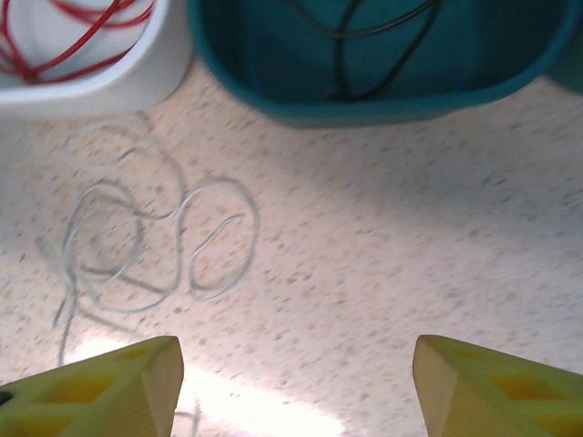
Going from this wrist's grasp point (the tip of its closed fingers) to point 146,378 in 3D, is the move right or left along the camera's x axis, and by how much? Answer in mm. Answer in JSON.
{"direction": "left", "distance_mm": 32}

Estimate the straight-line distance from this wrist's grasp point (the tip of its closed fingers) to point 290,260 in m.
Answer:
0.120

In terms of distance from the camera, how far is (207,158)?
21.6 cm

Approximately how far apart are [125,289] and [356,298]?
0.140 meters

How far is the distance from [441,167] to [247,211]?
118mm

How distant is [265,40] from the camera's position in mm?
211

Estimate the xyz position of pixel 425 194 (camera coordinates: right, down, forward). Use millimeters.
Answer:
(78, -16, 210)

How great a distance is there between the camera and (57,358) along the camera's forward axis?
21.7 centimetres

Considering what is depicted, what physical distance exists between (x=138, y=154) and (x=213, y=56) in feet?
0.317

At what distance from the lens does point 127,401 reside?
0.216ft

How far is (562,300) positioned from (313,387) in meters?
0.153

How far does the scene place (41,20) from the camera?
219mm

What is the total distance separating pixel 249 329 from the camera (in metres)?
0.213

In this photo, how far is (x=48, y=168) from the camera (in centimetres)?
22.0

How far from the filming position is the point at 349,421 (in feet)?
0.685

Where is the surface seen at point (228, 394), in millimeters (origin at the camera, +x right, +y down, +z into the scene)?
(-39, 103, 212)

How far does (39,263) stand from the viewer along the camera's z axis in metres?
0.219

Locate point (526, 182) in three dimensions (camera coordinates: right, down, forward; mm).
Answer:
(137, -23, 207)

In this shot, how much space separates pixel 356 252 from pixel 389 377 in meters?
0.076

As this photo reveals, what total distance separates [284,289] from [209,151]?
9.5cm

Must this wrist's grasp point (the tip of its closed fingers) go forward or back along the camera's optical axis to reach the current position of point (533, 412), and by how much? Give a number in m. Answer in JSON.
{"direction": "back", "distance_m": 0.036}

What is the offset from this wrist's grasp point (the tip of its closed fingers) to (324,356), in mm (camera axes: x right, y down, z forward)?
(17, 45, 117)
